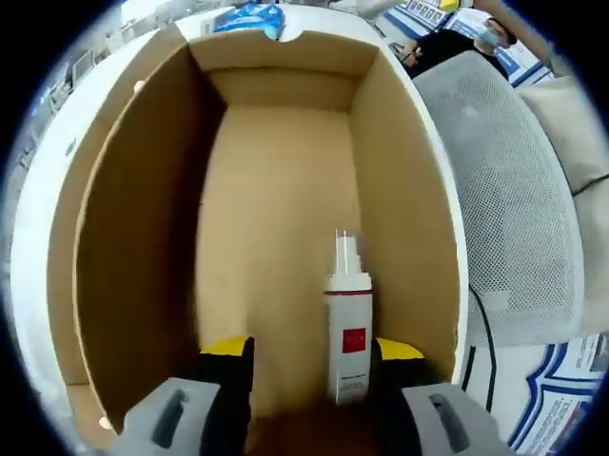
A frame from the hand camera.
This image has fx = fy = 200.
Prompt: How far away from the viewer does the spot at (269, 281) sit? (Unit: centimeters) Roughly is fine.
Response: 13 centimeters

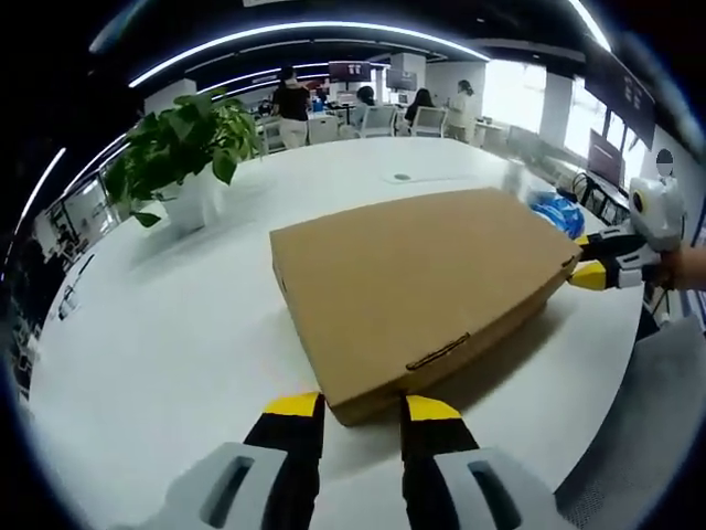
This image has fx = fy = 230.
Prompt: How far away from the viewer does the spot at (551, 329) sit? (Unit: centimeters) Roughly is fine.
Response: 21 centimeters

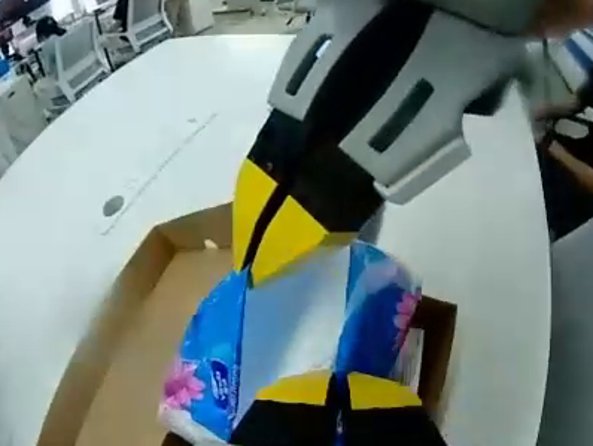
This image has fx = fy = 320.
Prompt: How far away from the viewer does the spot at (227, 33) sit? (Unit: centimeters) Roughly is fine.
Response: 310 centimeters

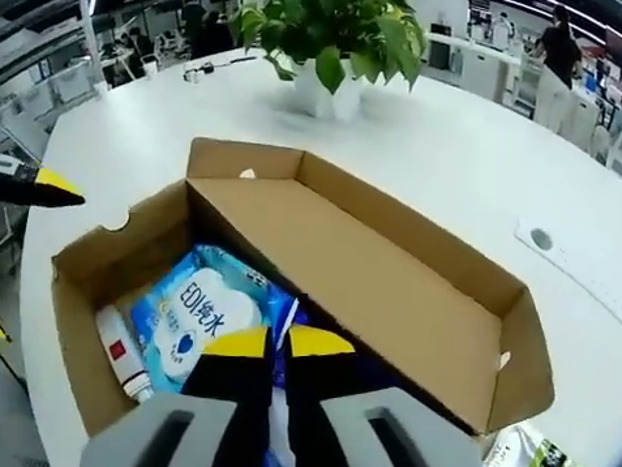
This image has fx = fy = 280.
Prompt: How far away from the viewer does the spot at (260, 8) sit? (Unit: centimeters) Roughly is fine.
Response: 36 centimeters

